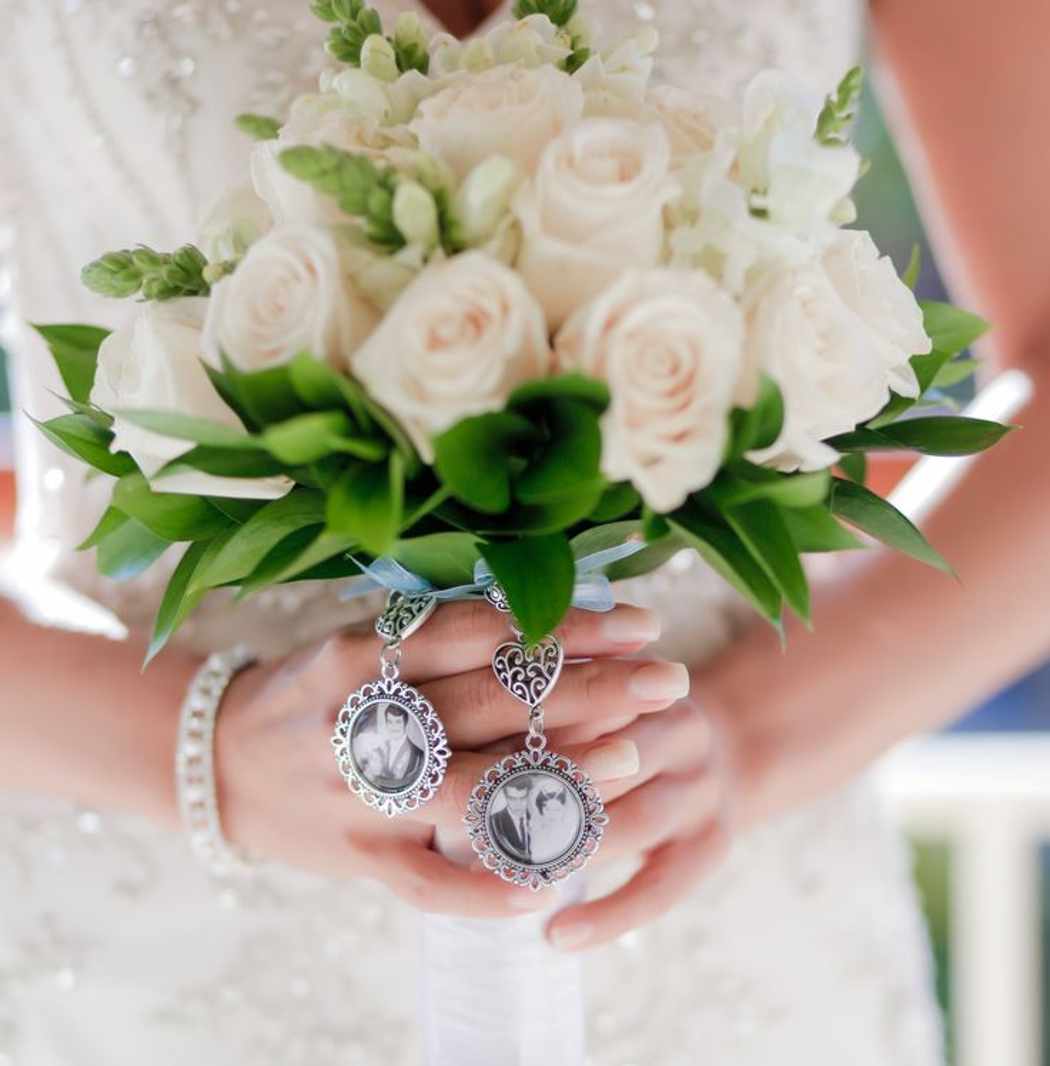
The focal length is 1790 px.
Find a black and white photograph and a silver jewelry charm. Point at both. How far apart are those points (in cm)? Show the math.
Black and white photograph: at (535, 818), depth ≈ 45.4 cm
Silver jewelry charm: at (532, 784), depth ≈ 45.5 cm
Gap across the image ≈ 0.8 cm
Depth gap = 45.5 - 45.4 = 0.1 cm
Total distance = sqrt(gap across the image^2 + depth gap^2) = sqrt(0.8^2 + 0.1^2) = 0.8 cm
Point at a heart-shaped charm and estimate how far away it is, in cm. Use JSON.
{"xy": [529, 668], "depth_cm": 46.2}
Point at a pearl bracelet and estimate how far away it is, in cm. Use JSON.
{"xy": [204, 764], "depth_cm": 54.5}
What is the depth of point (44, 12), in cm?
59.0
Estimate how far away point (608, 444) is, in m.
0.379
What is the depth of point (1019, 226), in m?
0.652
